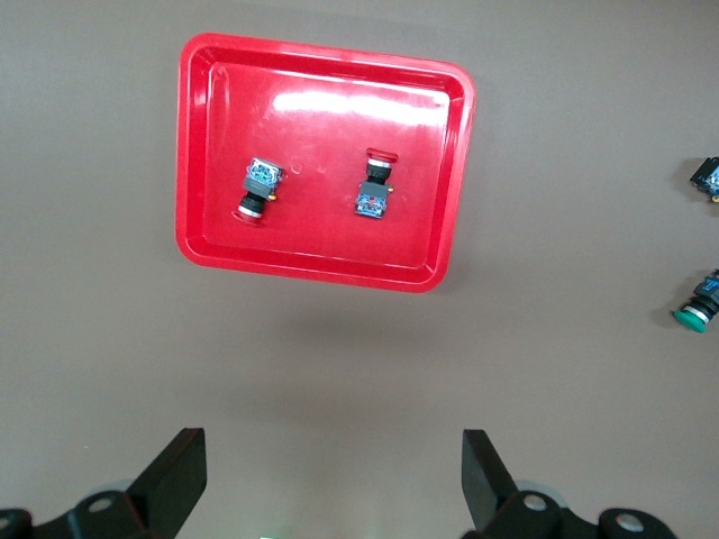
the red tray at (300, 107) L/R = left
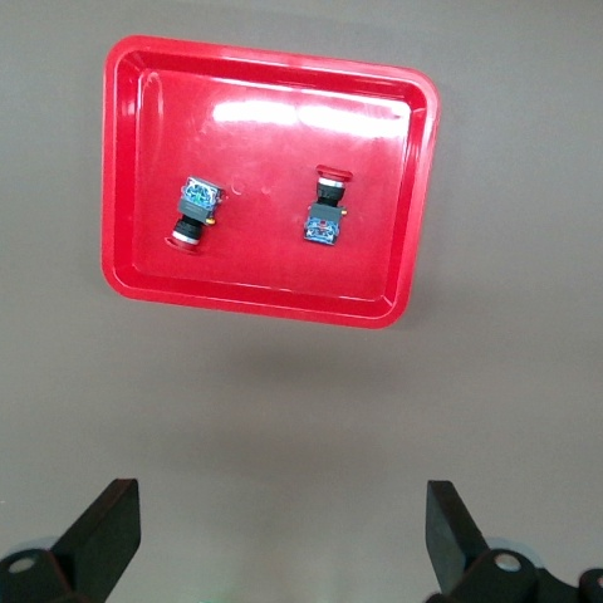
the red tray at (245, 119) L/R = left
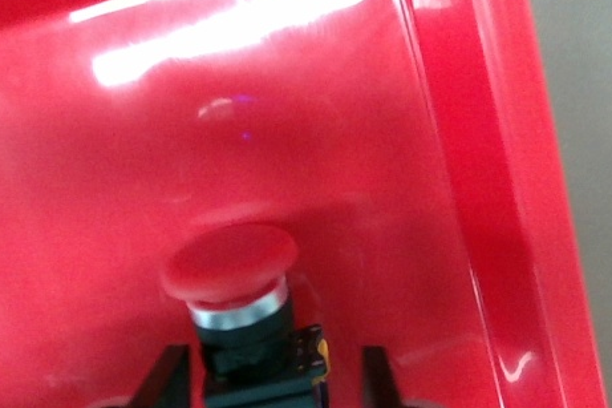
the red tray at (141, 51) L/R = left
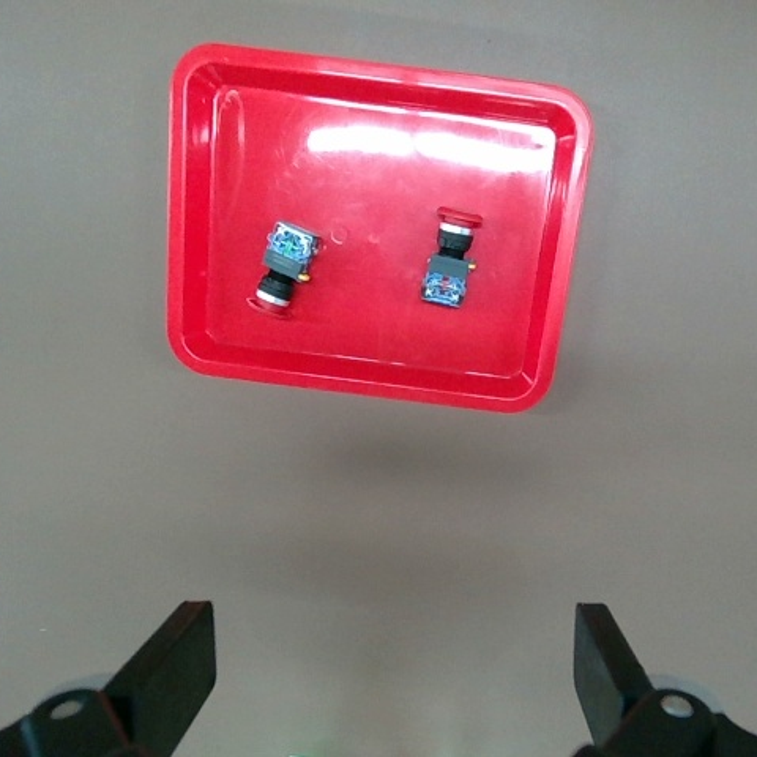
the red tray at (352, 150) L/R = left
